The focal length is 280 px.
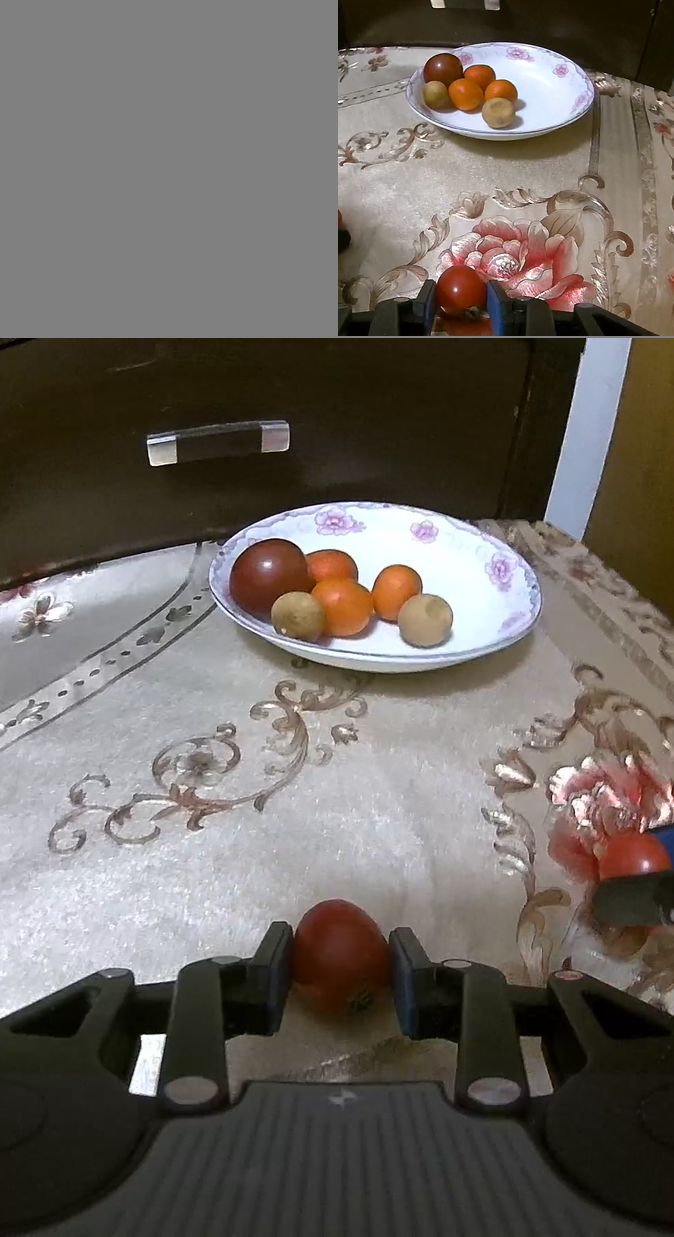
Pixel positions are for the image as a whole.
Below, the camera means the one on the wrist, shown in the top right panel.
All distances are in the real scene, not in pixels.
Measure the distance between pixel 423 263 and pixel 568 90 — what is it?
22.0 cm

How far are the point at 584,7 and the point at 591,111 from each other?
0.130 metres

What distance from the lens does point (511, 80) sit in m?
0.308

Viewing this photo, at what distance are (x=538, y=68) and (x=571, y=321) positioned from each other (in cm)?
28.6

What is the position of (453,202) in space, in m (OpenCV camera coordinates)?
(-0.039, 0.025, 0.204)

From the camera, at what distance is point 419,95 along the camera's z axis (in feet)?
0.851

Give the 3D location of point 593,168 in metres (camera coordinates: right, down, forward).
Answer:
(0.074, -0.002, 0.231)

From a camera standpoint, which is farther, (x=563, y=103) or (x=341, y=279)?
(x=563, y=103)

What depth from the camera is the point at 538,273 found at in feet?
0.547

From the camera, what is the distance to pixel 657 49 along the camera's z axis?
286 mm

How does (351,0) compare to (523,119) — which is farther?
(351,0)

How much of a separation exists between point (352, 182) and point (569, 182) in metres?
0.180

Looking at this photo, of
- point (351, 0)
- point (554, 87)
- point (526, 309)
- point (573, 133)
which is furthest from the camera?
point (351, 0)

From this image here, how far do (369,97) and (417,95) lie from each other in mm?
91

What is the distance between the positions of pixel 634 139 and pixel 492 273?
0.628 ft

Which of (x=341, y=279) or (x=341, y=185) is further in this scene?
(x=341, y=185)

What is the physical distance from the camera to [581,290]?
0.522ft

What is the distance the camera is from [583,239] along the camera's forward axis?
185 mm

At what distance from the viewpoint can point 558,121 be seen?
25.2 cm

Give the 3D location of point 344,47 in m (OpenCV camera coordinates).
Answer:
(-0.267, -0.226, 0.403)

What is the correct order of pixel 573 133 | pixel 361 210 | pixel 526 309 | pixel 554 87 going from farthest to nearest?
1. pixel 554 87
2. pixel 573 133
3. pixel 361 210
4. pixel 526 309

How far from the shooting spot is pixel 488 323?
14.4 centimetres

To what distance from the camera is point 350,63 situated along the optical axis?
36.8 cm
